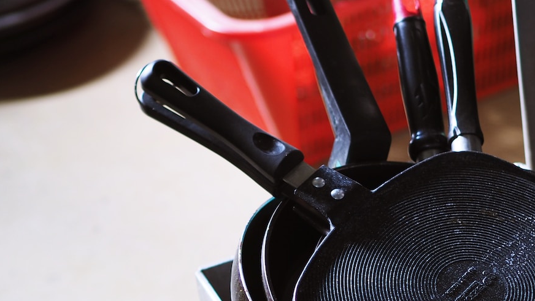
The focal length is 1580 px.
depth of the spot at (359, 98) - 43.0 inches.
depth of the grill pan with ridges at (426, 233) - 39.8 inches.
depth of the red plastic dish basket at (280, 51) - 61.9 inches.
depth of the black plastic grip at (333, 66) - 43.2 inches.
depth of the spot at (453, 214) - 40.2 inches.
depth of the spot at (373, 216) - 39.9 inches.
